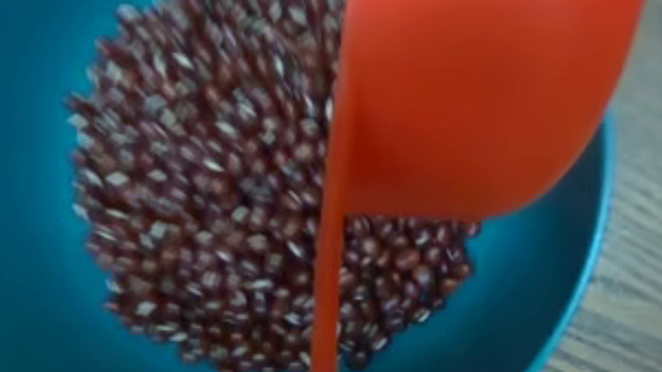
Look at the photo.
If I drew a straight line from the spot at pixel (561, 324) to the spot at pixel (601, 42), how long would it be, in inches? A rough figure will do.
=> 3 in.
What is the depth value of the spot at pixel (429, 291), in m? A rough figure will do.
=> 0.20 m.
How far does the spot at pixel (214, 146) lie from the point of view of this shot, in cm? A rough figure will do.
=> 21 cm.
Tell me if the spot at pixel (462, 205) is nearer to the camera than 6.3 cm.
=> No.
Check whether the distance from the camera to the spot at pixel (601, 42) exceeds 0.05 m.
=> Yes.
